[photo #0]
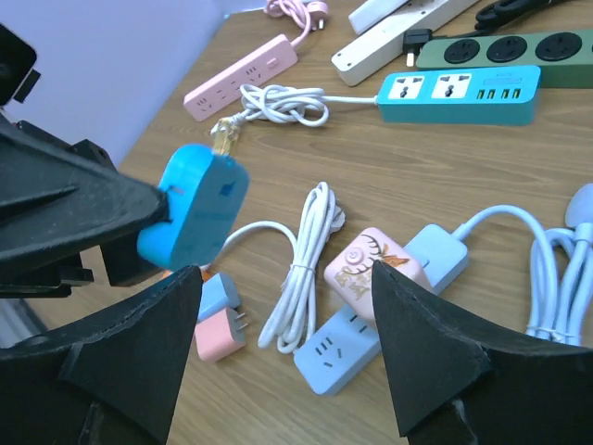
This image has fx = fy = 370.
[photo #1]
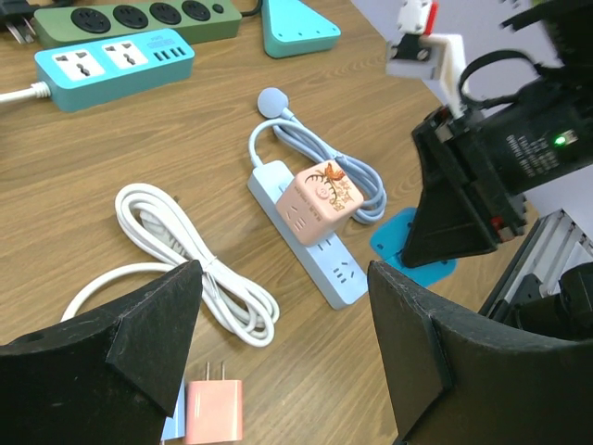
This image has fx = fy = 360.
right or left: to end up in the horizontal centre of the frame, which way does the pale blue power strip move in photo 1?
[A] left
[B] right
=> B
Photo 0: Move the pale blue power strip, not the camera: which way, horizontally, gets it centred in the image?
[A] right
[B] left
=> B
